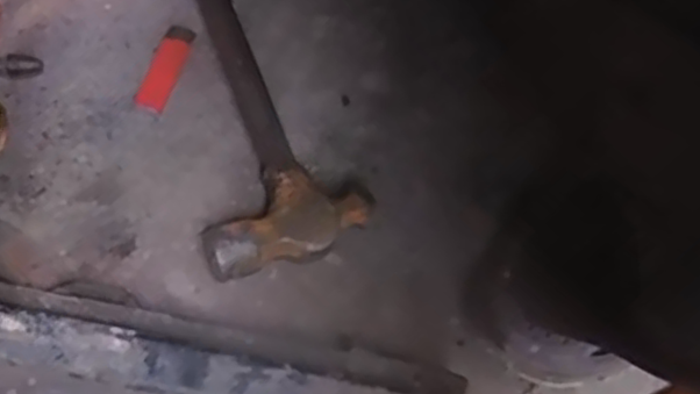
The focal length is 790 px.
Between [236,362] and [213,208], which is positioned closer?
[236,362]

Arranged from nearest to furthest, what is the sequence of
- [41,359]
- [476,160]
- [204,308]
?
[41,359]
[204,308]
[476,160]

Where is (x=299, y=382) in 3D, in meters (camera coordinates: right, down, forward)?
(-0.030, 0.108, 0.468)

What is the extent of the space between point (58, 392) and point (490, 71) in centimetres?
40.3

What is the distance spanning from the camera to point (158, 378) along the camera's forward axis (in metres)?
0.456

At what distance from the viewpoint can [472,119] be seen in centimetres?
62.9

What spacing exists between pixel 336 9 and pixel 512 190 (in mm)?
207

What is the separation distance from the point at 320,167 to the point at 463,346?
16.3 cm

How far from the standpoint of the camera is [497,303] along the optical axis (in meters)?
0.539

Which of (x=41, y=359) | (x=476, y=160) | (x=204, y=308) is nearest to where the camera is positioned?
(x=41, y=359)

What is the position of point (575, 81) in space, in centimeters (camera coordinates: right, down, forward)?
(17.2, -8.9, 63.2)

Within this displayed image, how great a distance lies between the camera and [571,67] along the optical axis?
639 mm

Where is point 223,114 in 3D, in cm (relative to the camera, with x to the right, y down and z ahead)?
(-9.8, -6.4, 60.8)

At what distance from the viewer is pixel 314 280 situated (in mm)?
565

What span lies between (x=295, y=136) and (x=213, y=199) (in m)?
0.082

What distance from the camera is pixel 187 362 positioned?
460 millimetres

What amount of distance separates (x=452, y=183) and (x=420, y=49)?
12.4 cm

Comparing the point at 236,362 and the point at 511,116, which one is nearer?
the point at 236,362

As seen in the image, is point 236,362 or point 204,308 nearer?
point 236,362

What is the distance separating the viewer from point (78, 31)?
0.620 m

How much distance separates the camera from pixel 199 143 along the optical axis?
59.6cm

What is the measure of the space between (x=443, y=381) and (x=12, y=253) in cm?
30.9

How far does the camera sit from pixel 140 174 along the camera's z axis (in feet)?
1.900
